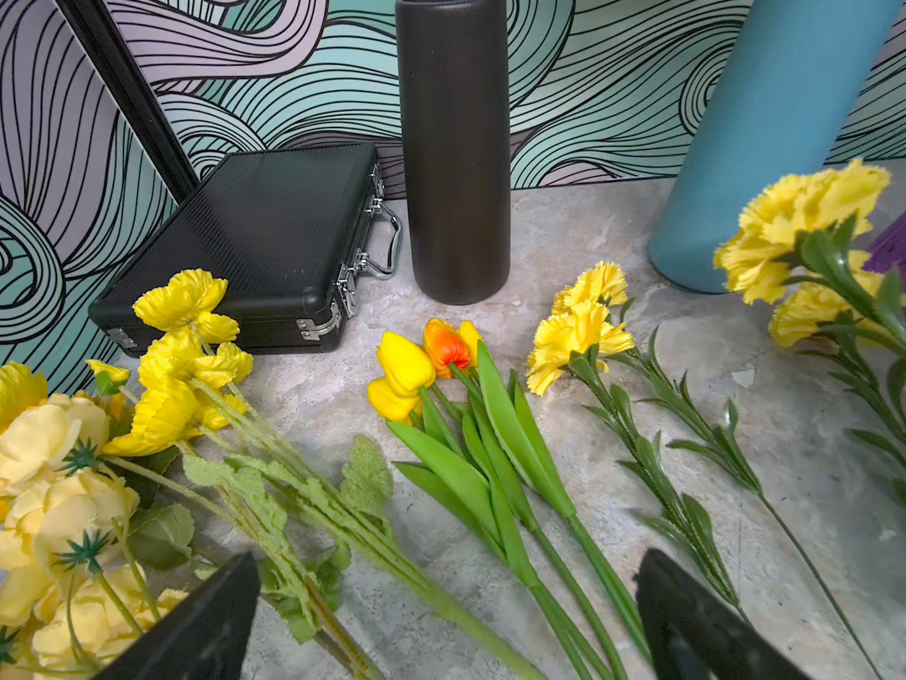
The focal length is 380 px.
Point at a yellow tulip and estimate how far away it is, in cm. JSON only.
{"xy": [405, 362], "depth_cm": 25.8}
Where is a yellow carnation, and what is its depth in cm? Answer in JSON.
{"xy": [579, 329], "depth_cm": 27.7}
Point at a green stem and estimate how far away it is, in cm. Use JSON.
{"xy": [534, 527], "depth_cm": 23.5}
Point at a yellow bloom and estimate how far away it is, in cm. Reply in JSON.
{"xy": [175, 305], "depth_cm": 28.0}
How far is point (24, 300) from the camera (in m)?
0.350
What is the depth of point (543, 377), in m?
0.290
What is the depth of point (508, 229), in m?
0.357
